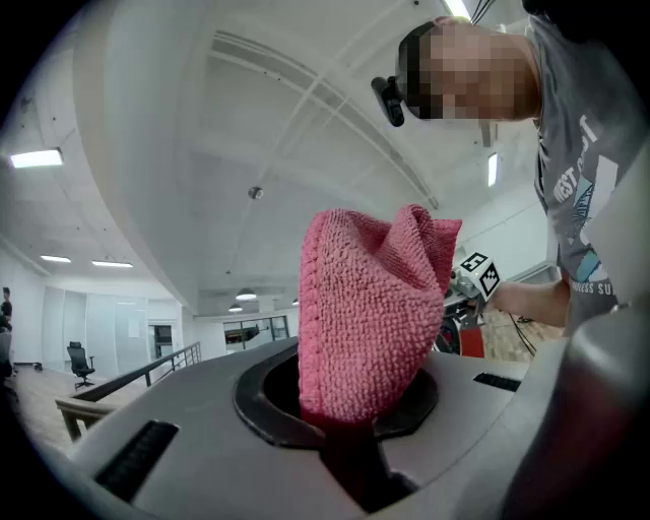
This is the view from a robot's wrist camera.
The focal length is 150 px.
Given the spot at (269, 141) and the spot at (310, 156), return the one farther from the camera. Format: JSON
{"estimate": "spot at (310, 156)"}
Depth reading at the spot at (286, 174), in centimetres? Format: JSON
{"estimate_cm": 239}
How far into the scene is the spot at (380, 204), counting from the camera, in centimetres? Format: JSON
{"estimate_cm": 365}
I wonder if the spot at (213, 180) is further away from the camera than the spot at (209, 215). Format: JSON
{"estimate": false}
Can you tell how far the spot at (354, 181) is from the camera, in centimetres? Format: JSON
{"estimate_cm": 286}
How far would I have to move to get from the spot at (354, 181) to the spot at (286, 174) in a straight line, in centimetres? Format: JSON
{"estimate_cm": 132}
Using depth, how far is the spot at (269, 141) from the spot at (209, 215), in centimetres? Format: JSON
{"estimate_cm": 205}
